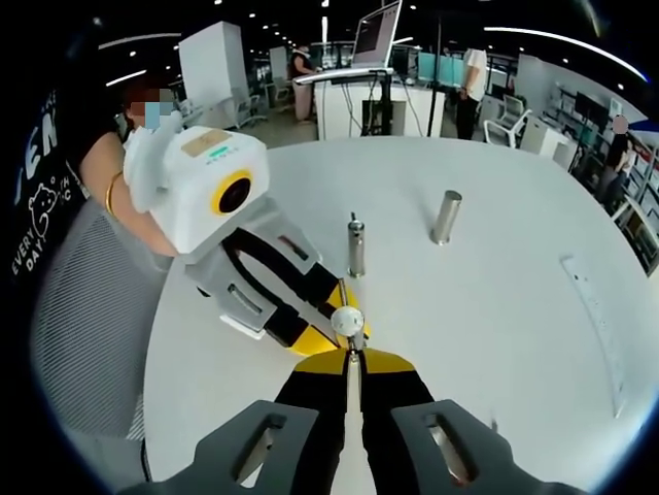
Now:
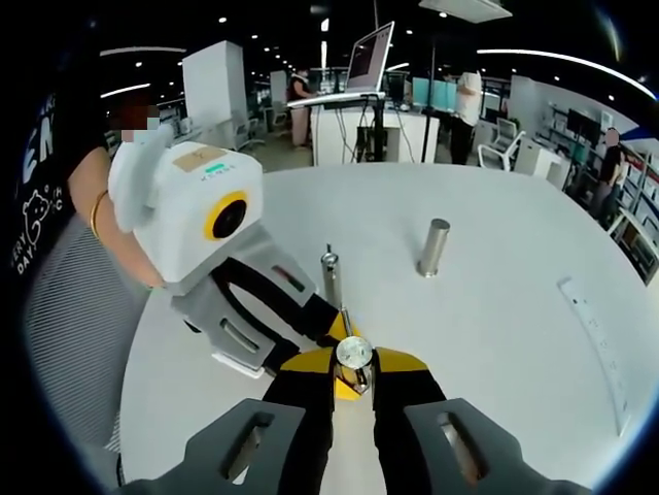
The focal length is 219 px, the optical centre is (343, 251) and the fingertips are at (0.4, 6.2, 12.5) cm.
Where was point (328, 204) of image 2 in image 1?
[341, 176]
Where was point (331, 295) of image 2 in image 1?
[352, 260]
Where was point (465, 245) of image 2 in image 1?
[475, 217]
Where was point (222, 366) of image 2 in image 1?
[228, 327]
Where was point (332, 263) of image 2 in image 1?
[359, 229]
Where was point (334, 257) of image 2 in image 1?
[360, 224]
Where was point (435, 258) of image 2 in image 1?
[447, 227]
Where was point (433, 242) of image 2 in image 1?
[446, 212]
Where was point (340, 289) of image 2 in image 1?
[363, 254]
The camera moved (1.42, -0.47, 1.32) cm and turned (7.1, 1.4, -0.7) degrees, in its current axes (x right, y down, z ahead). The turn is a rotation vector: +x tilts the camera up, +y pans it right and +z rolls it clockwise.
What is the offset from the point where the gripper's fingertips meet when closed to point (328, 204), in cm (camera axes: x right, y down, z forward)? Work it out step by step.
Same point in image 1: (341, 176)
Lens distortion: small
Corrected for the turn = (341, 176) rotated by (-7.1, -1.4, 0.7) degrees = (337, 205)
Shift in x = 337 − 328 = 9 px, too small to triangulate
Depth ≈ 34.9 cm
Right of the camera ≈ -2.3 cm
Down from the camera ≈ -7.7 cm
Offset = (right, down, depth) − fingertips = (-2.3, -7.7, 34.9) − (0.4, 6.2, 12.5) = (-2.7, -13.9, 22.4) cm
If I closed now, would that point be between the fingertips? no
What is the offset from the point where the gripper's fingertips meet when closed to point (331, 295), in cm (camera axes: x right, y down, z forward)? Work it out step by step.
Same point in image 1: (352, 260)
Lens distortion: too large to triangulate
Depth ≈ 18.2 cm
Right of the camera = (x − centre x) × depth / focal length = (331 − 343) × 18.2 / 219 = -1.0 cm
Down from the camera = (y − centre y) × depth / focal length = (295 − 251) × 18.2 / 219 = 3.7 cm
Offset = (right, down, depth) − fingertips = (-1.0, 3.7, 18.2) − (0.4, 6.2, 12.5) = (-1.4, -2.5, 5.7) cm
If I closed now, would that point be between the fingertips? no
